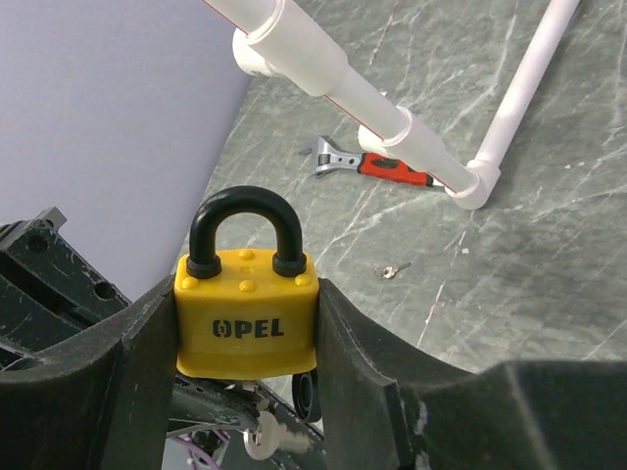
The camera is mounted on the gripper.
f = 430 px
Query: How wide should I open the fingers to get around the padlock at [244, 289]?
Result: approximately 4 centimeters
